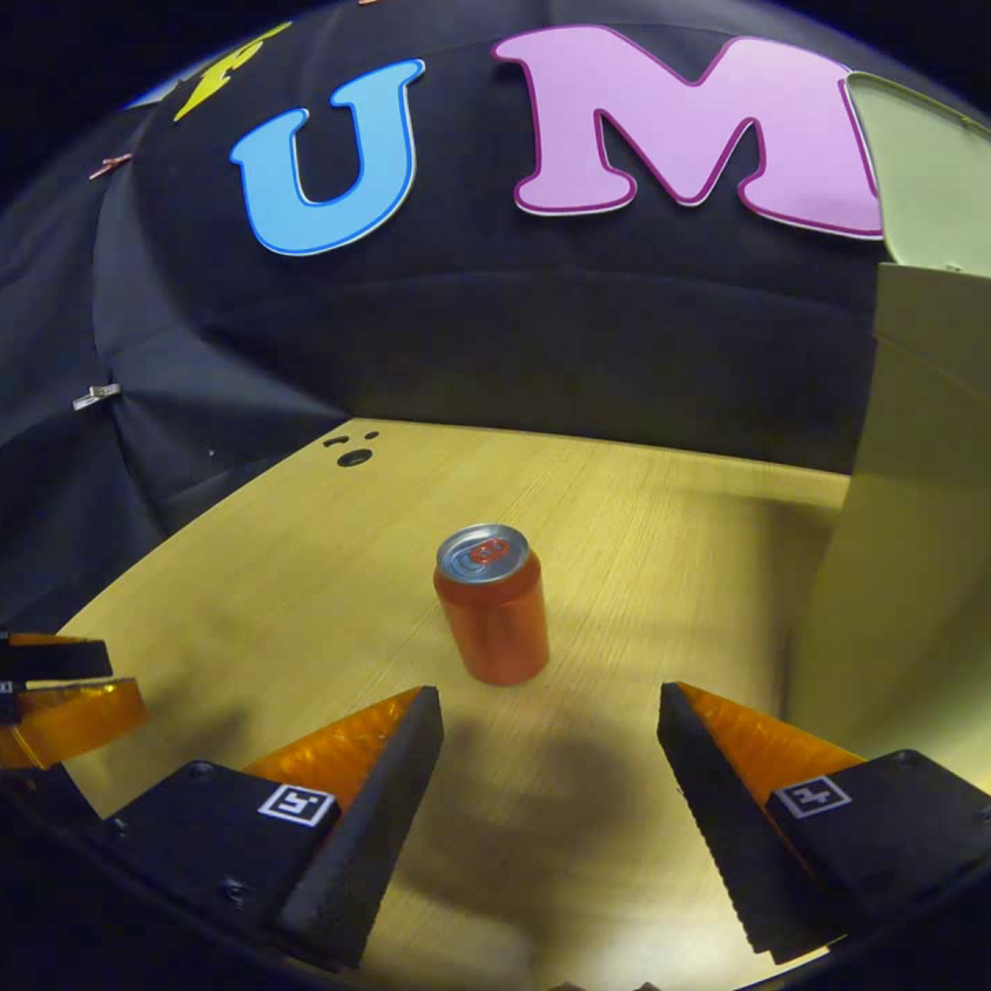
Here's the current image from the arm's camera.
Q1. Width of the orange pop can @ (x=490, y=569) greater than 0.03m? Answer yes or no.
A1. yes

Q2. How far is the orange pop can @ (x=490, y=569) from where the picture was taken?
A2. 0.237m

